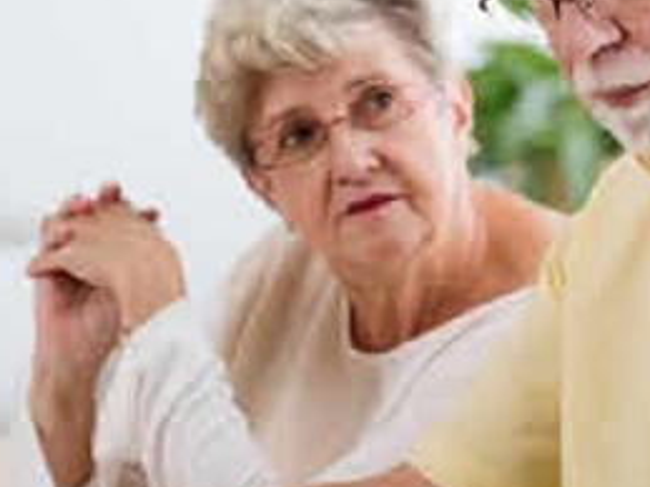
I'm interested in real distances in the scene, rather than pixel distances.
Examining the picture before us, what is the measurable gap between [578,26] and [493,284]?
0.79 meters

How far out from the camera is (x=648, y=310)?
5.31ft

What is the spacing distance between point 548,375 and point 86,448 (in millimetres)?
736

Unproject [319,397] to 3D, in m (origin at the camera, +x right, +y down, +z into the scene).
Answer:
(0.00, 0.14, 2.32)

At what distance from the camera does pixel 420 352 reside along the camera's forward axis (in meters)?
2.19

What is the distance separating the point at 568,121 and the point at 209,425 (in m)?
2.14

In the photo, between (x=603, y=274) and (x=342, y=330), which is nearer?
(x=603, y=274)

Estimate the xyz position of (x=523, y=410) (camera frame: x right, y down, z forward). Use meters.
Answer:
(0.14, 0.12, 1.72)

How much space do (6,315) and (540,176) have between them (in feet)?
3.31

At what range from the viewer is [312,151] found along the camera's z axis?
2.20 m

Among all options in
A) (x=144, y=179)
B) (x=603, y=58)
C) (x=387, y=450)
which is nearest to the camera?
(x=603, y=58)

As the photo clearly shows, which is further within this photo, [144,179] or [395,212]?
[144,179]

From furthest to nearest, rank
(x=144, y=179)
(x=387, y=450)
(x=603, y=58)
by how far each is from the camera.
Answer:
(x=144, y=179)
(x=387, y=450)
(x=603, y=58)

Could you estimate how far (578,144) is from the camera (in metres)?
4.12

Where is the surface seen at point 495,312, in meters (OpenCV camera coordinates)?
(0.15, 0.06, 2.17)

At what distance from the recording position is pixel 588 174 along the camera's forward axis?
4134 mm

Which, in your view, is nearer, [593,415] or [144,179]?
[593,415]

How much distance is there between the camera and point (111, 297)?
7.59 ft

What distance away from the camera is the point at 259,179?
2.28 m

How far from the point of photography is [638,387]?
5.30 feet

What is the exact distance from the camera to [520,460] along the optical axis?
5.62ft

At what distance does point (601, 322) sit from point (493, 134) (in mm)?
2610

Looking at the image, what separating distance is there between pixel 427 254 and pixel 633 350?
58cm
